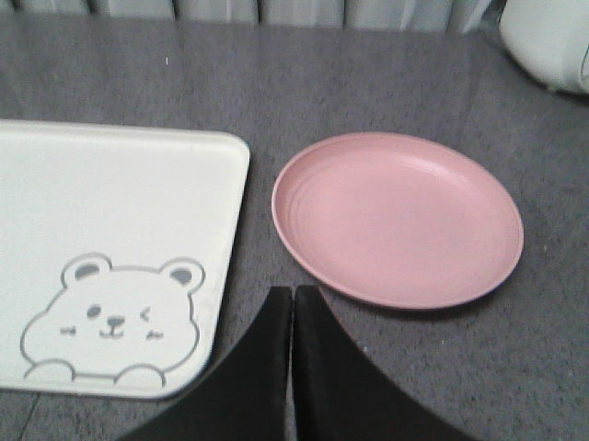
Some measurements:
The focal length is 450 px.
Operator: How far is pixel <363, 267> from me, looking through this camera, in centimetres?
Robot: Approximately 35.6 centimetres.
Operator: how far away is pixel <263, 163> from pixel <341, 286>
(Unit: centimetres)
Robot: Approximately 17.8 centimetres.
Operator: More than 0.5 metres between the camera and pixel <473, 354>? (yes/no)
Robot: No.
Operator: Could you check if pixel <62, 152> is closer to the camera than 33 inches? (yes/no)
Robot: Yes.
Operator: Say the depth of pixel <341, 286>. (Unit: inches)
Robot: Approximately 12.5 inches.
